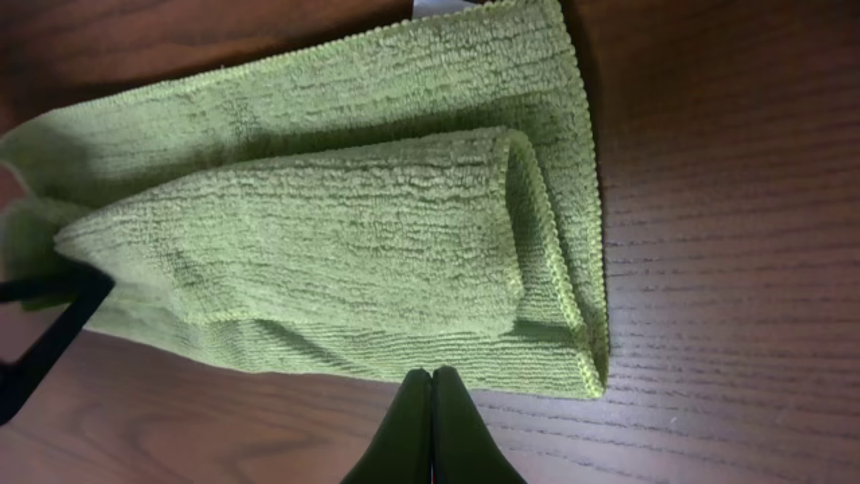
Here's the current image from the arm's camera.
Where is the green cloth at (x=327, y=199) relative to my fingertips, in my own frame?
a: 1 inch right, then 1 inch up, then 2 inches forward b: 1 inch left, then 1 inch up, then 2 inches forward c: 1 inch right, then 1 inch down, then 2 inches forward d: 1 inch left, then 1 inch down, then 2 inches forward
b
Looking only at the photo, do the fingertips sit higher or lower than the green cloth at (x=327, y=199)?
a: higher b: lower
b
